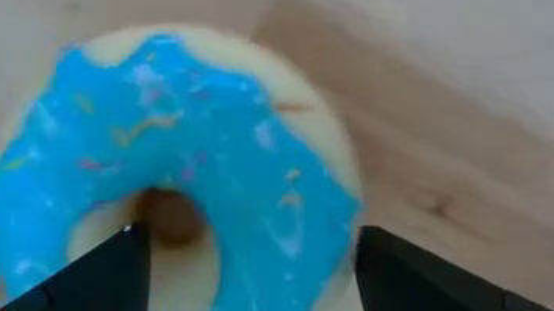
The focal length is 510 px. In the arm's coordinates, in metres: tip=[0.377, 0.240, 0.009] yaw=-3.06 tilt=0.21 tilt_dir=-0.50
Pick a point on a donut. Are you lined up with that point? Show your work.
Donut: pixel (180, 135)
Going straight down, the gripper lands at: (255, 245)
Offset right in the picture: about -0.014 m
Offset up in the picture: about 0.025 m
Picture right, in the arm's axes = (cos(yaw), sin(yaw)) = (cos(-3.06), sin(-3.06)) = (-0.997, -0.082)
Picture up, in the arm's axes = (-sin(yaw), cos(yaw)) = (0.082, -0.997)
Move = offset right * picture right + offset up * picture up = -0.014 * (-0.997, -0.082) + 0.025 * (0.082, -0.997) = (0.016, -0.024) m
Goal = tip + move = (0.377, 0.240) + (0.016, -0.024) = (0.393, 0.216) m
Distance to move = sqrt(0.016^2 + (-0.024)^2) = 0.029 m
Lined up (within 0.02 m)? 0.029 >= 0.02, so no
